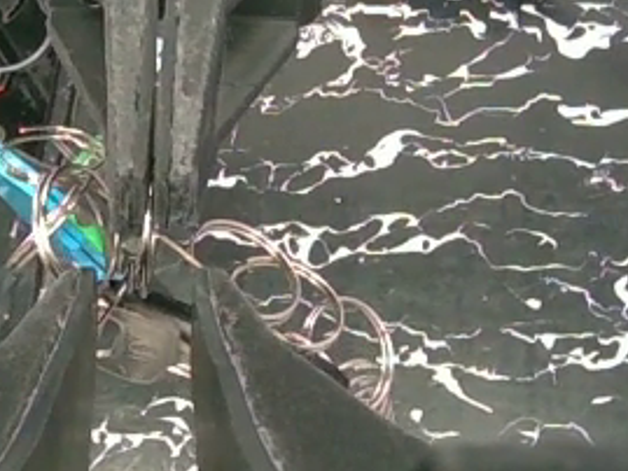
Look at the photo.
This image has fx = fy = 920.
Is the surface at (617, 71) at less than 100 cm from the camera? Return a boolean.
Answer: true
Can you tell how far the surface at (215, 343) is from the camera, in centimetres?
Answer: 10.9
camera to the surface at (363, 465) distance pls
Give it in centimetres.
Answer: 7.6
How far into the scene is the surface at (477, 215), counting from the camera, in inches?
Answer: 21.9
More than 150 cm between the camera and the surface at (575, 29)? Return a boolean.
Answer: false
